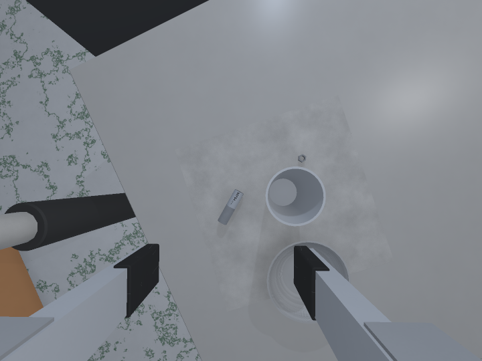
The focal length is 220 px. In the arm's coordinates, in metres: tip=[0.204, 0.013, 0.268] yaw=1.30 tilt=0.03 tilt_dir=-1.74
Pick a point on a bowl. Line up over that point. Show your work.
Bowl: pixel (284, 279)
Where the gripper would land: (240, 211)
Gap right in the picture: about 0.083 m
Gap up in the picture: about -0.123 m
Picture right, in the arm's axes = (cos(yaw), sin(yaw)) = (cos(1.30), sin(1.30)) = (0.267, 0.964)
Picture up, in the arm's axes = (-sin(yaw), cos(yaw)) = (-0.964, 0.267)
Move = gap right * picture right + gap up * picture up = 0.083 * (0.267, 0.964) + (-0.123) * (-0.964, 0.267) = (0.141, 0.047) m
New position = tip + move = (0.204, 0.013) + (0.141, 0.047) = (0.345, 0.060) m
Length of the move = sqrt(0.141^2 + 0.047^2) = 0.149 m
Lined up before moving (within 0.02 m)? 0.149 >= 0.02, so no
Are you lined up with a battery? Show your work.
Battery: pixel (230, 207)
Where the gripper would land: (240, 211)
Gap right in the picture: about -0.017 m
Gap up in the picture: about 0.009 m
Picture right, in the arm's axes = (cos(yaw), sin(yaw)) = (cos(1.30), sin(1.30)) = (0.267, 0.964)
Picture up, in the arm's axes = (-sin(yaw), cos(yaw)) = (-0.964, 0.267)
Move = gap right * picture right + gap up * picture up = -0.017 * (0.267, 0.964) + 0.009 * (-0.964, 0.267) = (-0.013, -0.014) m
New position = tip + move = (0.204, 0.013) + (-0.013, -0.014) = (0.191, -0.001) m
Length of the move = sqrt((-0.013)^2 + (-0.014)^2) = 0.019 m
Lined up (within 0.02 m)? 0.019 < 0.02, so yes
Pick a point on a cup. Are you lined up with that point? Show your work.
Cup: pixel (295, 196)
Where the gripper would land: (240, 211)
Gap right in the picture: about 0.100 m
Gap up in the picture: about 0.030 m
Picture right, in the arm's axes = (cos(yaw), sin(yaw)) = (cos(1.30), sin(1.30)) = (0.267, 0.964)
Picture up, in the arm's axes = (-sin(yaw), cos(yaw)) = (-0.964, 0.267)
Move = gap right * picture right + gap up * picture up = 0.100 * (0.267, 0.964) + 0.030 * (-0.964, 0.267) = (-0.002, 0.104) m
New position = tip + move = (0.204, 0.013) + (-0.002, 0.104) = (0.202, 0.117) m
Length of the move = sqrt((-0.002)^2 + 0.104^2) = 0.104 m
Lined up (within 0.02 m)? 0.104 >= 0.02, so no
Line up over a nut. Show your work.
Nut: pixel (299, 158)
Where the gripper would land: (240, 211)
Gap right in the picture: about 0.106 m
Gap up in the picture: about 0.098 m
Picture right, in the arm's axes = (cos(yaw), sin(yaw)) = (cos(1.30), sin(1.30)) = (0.267, 0.964)
Picture up, in the arm's axes = (-sin(yaw), cos(yaw)) = (-0.964, 0.267)
Move = gap right * picture right + gap up * picture up = 0.106 * (0.267, 0.964) + 0.098 * (-0.964, 0.267) = (-0.066, 0.128) m
New position = tip + move = (0.204, 0.013) + (-0.066, 0.128) = (0.138, 0.141) m
Length of the move = sqrt((-0.066)^2 + 0.128^2) = 0.144 m
Lined up before moving (within 0.02 m)? 0.144 >= 0.02, so no
